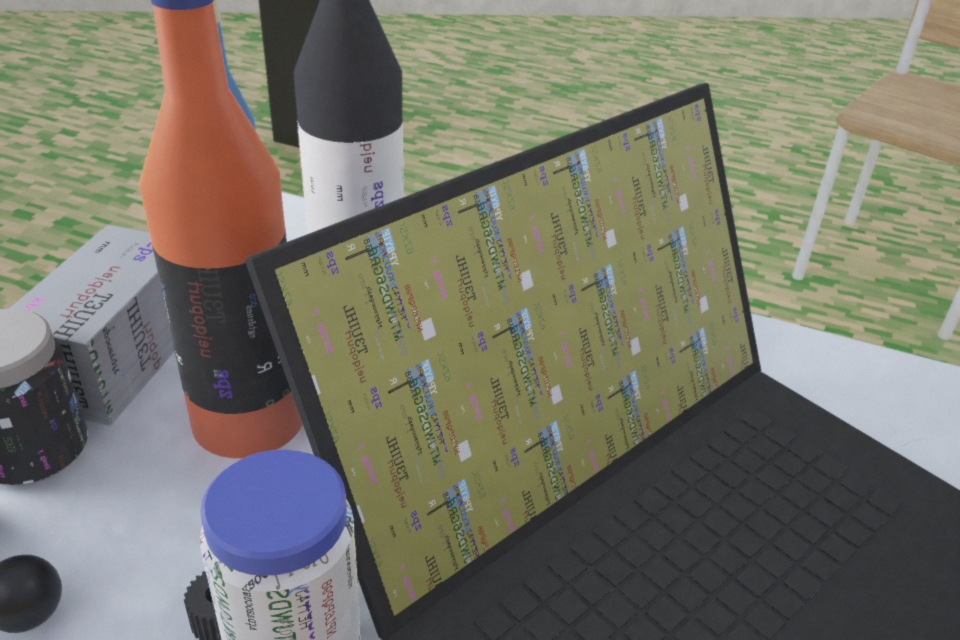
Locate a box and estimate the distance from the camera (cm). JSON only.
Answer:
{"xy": [106, 319], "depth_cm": 57.4}

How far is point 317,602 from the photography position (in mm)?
389

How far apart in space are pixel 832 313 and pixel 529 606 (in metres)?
1.963

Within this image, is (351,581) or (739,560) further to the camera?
(739,560)

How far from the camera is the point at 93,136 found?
2833 mm

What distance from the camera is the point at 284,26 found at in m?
2.597

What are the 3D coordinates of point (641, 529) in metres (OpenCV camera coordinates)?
(0.097, 0.126, 0.532)

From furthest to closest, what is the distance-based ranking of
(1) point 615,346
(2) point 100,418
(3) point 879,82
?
(3) point 879,82
(2) point 100,418
(1) point 615,346

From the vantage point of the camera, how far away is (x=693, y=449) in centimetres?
58.7

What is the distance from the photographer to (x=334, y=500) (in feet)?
1.272

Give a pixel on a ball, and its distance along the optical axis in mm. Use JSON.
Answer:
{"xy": [27, 592], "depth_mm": 454}

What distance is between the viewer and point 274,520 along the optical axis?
14.86 inches

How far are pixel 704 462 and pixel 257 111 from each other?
2.741m

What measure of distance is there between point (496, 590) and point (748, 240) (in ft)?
7.141

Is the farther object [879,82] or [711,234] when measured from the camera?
[879,82]

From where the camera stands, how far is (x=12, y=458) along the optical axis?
0.533m

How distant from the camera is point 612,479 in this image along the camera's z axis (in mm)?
563

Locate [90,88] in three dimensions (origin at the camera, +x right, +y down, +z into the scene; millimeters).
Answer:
(-1374, -817, 3124)

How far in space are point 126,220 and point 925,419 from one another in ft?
7.372
